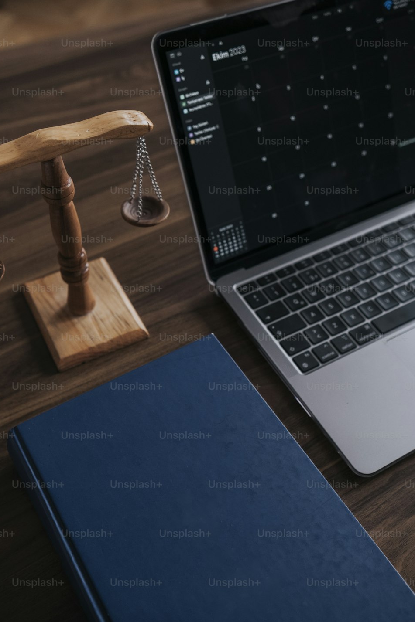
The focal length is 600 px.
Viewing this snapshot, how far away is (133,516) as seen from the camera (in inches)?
22.2

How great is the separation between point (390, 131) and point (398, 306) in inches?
9.9

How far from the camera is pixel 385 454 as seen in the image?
2.09 feet

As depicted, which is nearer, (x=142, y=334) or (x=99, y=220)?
(x=142, y=334)

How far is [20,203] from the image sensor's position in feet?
3.01

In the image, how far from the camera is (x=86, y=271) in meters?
0.70

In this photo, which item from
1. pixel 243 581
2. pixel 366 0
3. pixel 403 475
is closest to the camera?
pixel 243 581

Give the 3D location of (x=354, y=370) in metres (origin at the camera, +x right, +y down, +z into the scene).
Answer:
(0.17, 0.07, 0.70)

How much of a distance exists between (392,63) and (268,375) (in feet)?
1.47

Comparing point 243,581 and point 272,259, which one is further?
point 272,259

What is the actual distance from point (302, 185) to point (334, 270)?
12 centimetres

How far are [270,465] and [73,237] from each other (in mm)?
318

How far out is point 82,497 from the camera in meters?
0.57

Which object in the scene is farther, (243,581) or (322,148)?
(322,148)

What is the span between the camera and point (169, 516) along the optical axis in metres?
0.57

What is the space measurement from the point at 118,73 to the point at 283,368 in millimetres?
711

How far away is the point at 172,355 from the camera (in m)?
0.68

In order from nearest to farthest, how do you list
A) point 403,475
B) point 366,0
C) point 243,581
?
point 243,581 < point 403,475 < point 366,0

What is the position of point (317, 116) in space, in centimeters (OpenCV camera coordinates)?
(14, -25, 77)

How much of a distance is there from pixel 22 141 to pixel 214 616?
453 mm

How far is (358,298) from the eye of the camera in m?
0.76

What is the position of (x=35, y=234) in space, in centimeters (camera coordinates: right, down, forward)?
(-25, -11, 88)

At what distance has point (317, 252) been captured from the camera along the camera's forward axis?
812mm
